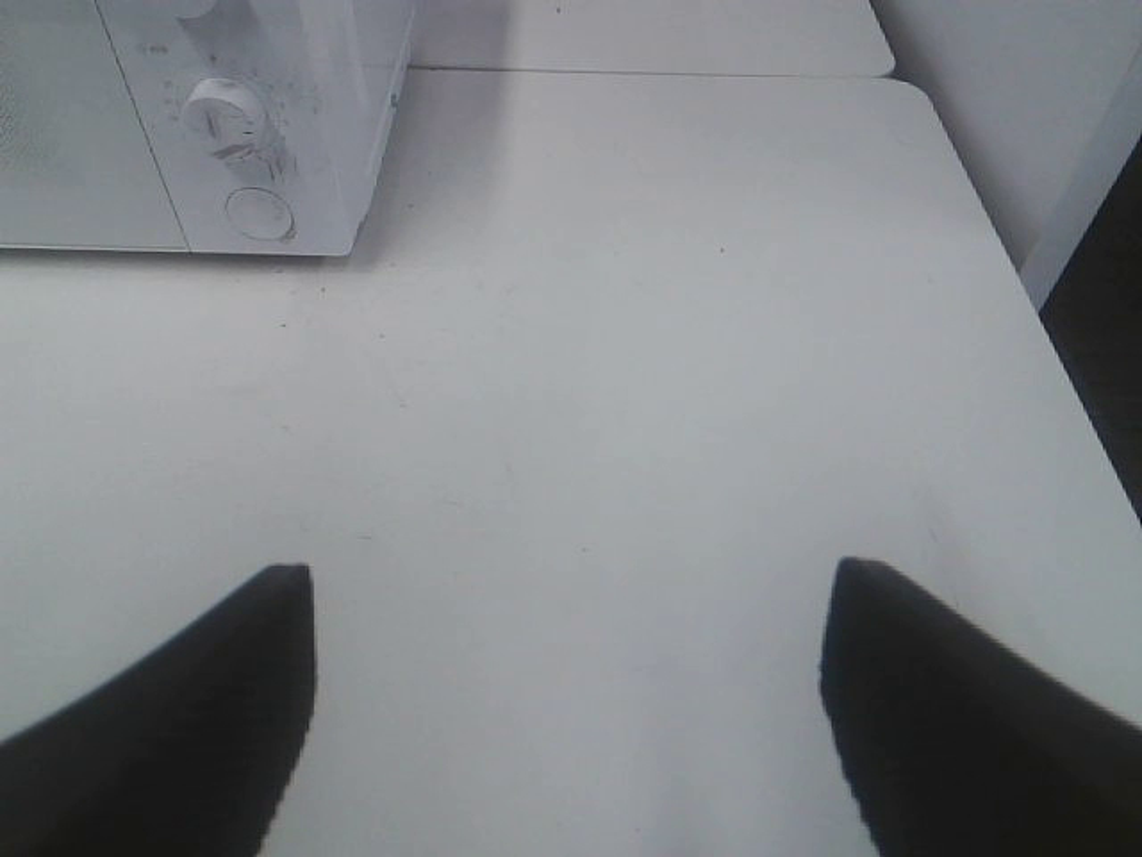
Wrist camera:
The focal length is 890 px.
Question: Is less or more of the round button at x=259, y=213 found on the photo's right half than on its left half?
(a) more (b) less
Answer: (b) less

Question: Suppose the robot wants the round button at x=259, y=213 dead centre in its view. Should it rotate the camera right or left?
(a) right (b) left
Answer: (b) left

